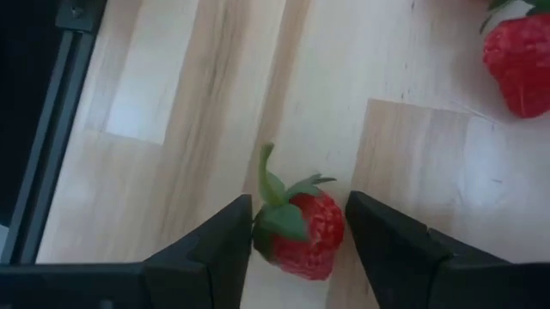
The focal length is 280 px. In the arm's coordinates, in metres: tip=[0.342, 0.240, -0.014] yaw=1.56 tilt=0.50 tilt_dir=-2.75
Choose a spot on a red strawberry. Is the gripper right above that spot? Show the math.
Red strawberry: at (302, 233)
Where the gripper would land: (303, 203)
Error right in the image ≈ 0.002 m
Error up in the image ≈ -0.008 m
Image right, in the arm's axes = (cos(yaw), sin(yaw)) = (cos(1.56), sin(1.56)) = (0.011, 1.000)
Image up, in the arm's axes = (-sin(yaw), cos(yaw)) = (-1.000, 0.011)
Move = error right * image right + error up * image up = 0.002 * (0.011, 1.000) + (-0.008) * (-1.000, 0.011) = (0.008, 0.002) m
New position = tip + move = (0.342, 0.240) + (0.008, 0.002) = (0.350, 0.242) m
Distance to move = sqrt(0.008^2 + 0.002^2) = 0.008 m
Lined up (within 0.02 m)? 0.008 < 0.02, so yes
